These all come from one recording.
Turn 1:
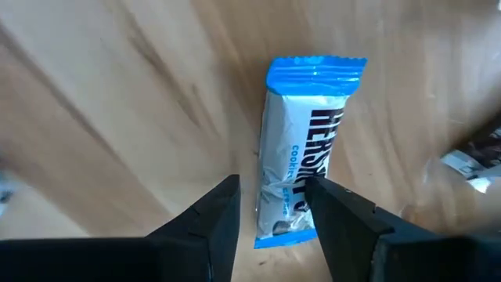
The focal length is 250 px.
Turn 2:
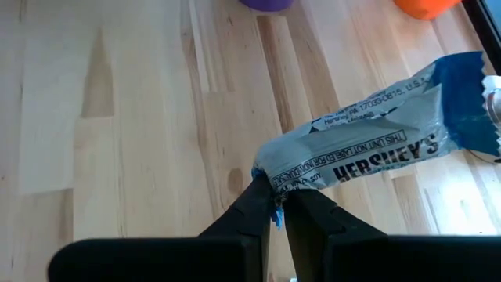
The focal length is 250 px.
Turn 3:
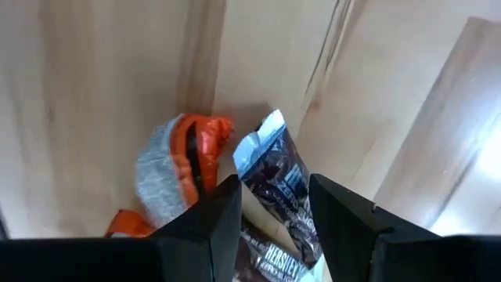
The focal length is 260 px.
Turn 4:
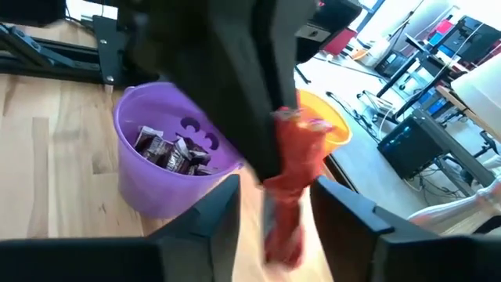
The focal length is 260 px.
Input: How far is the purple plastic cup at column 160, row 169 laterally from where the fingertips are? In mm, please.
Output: left 98 millimetres
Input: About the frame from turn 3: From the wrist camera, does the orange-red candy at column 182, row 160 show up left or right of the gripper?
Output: left
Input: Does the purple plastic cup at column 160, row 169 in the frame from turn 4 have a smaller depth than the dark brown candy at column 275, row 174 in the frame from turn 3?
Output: no
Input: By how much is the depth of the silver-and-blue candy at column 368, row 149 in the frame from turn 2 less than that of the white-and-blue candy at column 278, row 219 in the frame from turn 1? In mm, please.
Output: 23 millimetres
